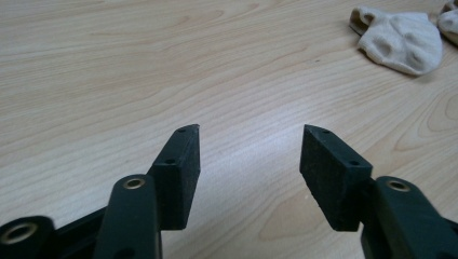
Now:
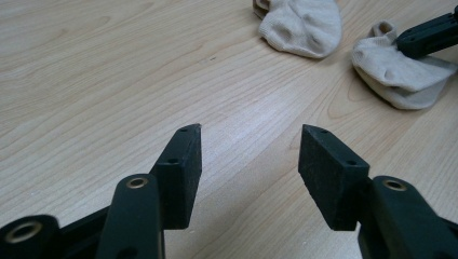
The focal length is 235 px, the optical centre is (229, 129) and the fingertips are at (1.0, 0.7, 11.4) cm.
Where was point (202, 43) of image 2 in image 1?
[306, 46]
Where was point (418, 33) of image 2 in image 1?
out of view
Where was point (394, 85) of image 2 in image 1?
out of view
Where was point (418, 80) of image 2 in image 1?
out of view
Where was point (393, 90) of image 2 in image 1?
out of view
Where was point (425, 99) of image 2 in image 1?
out of view
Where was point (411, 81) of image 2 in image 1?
out of view
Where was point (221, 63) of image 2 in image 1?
[325, 65]
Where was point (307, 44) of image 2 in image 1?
[405, 61]
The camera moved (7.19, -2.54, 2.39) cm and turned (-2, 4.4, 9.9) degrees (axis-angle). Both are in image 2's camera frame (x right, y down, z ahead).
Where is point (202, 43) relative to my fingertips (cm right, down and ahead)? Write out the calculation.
Same point in image 1: (306, 46)
Lens distortion: small
With the camera's turn undone = (306, 46) rotated by (2, -4.4, -9.9) degrees = (272, 28)
Parallax in x = 272 - 202 = 70 px
Pixels from centre = 272 - 229 = 43 px
Depth = (focal length * move right - pixels from centre * move ahead) / parallax = (235 * 7.19 - 43 * 2.39) / 70 = (1689.65 - 102.77) / 70 = 1586.88 / 70 = 22.7 cm
Right of the camera = (x - centre x) * depth / focal length = (202 - 229) * 22.7 / 235 = -2.6 cm
Down from the camera = (y - centre y) * depth / focal length = (43 - 129) * 22.7 / 235 = -8.3 cm
From the fingertips = (right, down, depth) - fingertips = (-2.6, -8.3, 22.7) - (1.0, 0.7, 11.4) = (-3.6, -9.0, 11.3) cm
Between the fingers? no
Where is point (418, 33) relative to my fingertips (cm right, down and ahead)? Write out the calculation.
Same point in image 1: out of view, so can't triangulate
Depth by eye: about 20.6 cm
Right of the camera: about 16.8 cm
Down from the camera: about -8.5 cm
From the fingertips = (right, down, depth) - fingertips = (16.8, -8.5, 20.6) - (1.0, 0.7, 11.4) = (15.8, -9.2, 9.2) cm
Between the fingers? no
